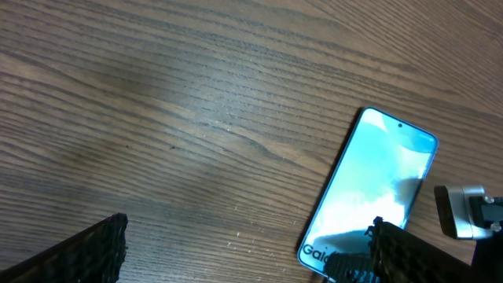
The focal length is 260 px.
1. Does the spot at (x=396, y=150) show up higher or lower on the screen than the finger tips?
The spot at (x=396, y=150) is higher in the picture.
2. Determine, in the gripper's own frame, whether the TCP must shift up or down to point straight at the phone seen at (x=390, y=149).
It's down.
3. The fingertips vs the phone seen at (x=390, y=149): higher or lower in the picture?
The fingertips are lower in the picture.
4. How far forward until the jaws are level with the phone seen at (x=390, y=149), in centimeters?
15.1 centimeters.
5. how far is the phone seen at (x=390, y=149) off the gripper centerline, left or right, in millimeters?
Maybe 137 millimeters to the right.
